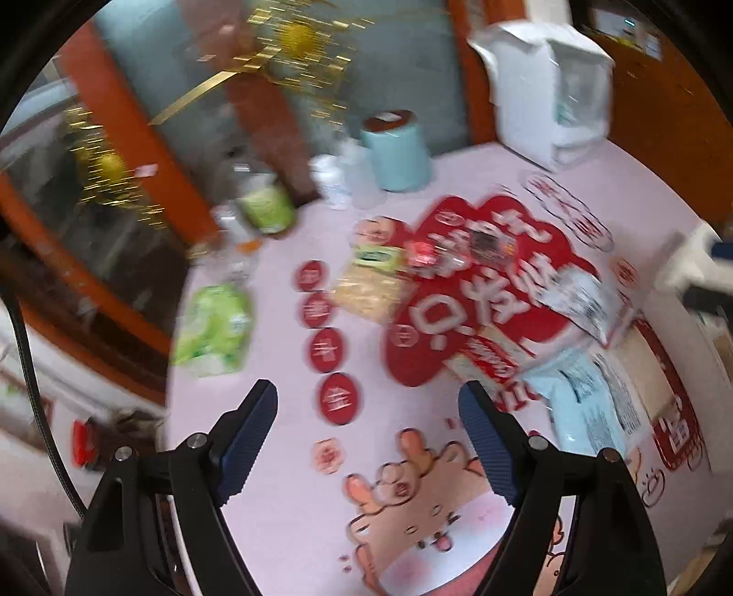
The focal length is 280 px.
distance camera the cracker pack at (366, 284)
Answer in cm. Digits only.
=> 35.3
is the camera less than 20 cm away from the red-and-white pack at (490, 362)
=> No.
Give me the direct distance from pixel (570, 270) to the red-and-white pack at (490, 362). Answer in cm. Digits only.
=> 15.7
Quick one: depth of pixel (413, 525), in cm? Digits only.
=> 21.8
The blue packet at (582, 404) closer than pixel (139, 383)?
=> Yes.
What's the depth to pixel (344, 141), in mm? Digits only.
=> 391
